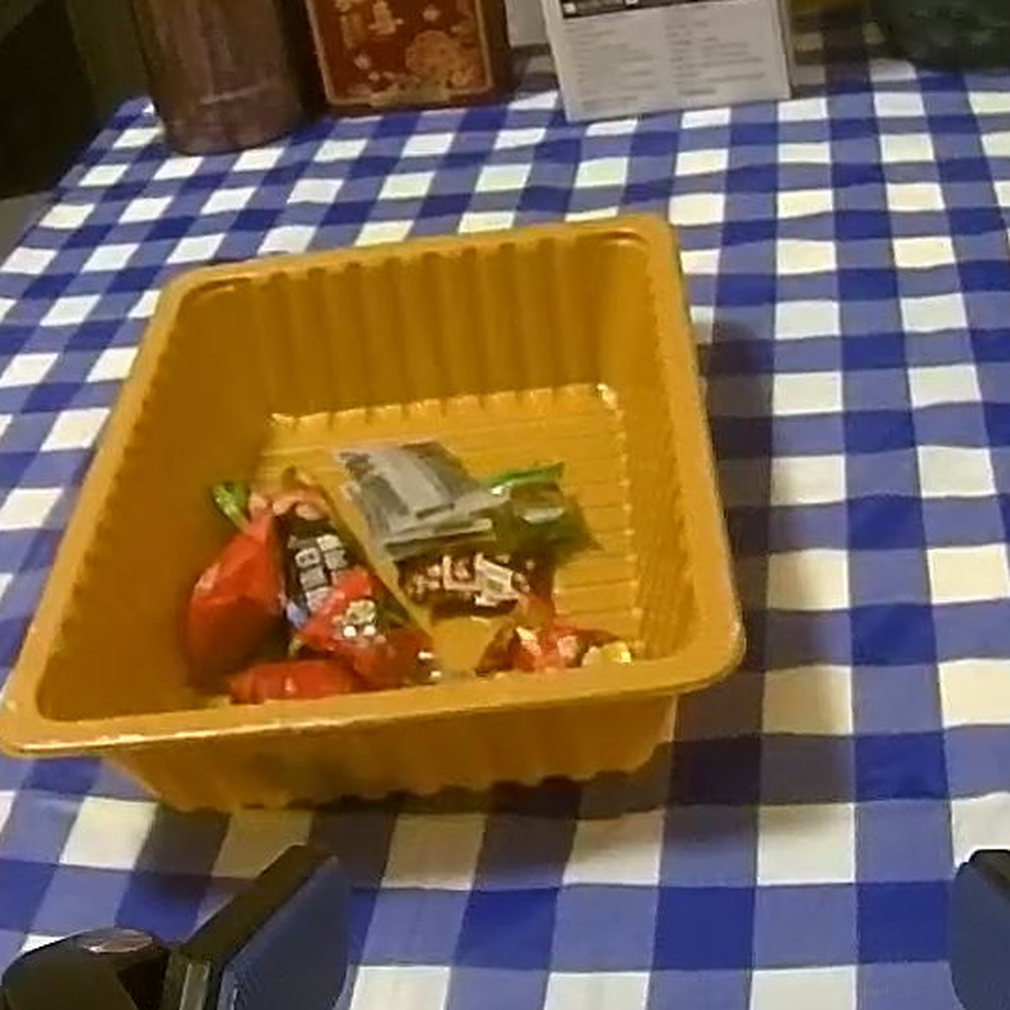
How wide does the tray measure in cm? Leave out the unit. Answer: 21.3
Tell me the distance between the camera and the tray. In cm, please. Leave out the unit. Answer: 57.7
